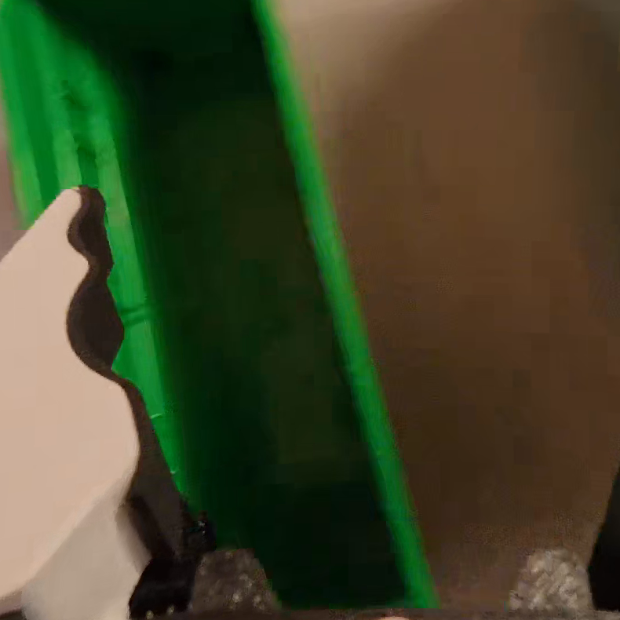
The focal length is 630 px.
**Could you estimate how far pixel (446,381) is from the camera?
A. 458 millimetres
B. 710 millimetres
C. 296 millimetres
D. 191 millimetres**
C

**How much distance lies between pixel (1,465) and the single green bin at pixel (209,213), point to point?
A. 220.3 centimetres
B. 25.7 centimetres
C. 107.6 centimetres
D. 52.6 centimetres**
B

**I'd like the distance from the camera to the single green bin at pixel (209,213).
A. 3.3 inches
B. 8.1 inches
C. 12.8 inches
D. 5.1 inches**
C

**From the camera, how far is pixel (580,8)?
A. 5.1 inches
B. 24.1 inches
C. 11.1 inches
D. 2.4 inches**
C

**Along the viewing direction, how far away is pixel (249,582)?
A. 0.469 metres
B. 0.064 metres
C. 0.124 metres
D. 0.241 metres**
B

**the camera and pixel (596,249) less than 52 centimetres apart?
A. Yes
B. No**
A

